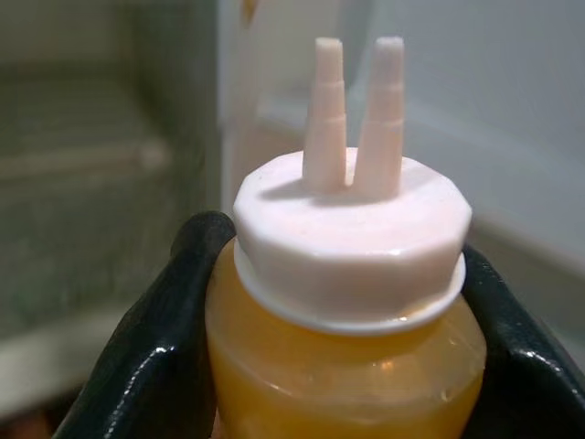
How far would I have to move to get from the squeeze bottle located at (343, 301) to the white cap located at (352, 229) in a straight line? 1.1 cm.
I want to know how far the spot at pixel (474, 309) is from the twin nozzles located at (379, 137). 3.5 cm.
Is it the case that the spot at pixel (201, 234) lies farther from the camera than the squeeze bottle located at (343, 301)? Reply YES or NO. YES.
Estimate how far from the lens the twin nozzles located at (379, 137) is. 5.5 cm.
Where along the depth axis is the white cap located at (352, 229), counting from the camera? 5.6 cm.
What distance is the spot at pixel (474, 309) from the camera at? 6.4 cm.
Give the depth of the spot at pixel (308, 189) relative to the camera. 6.3 cm.
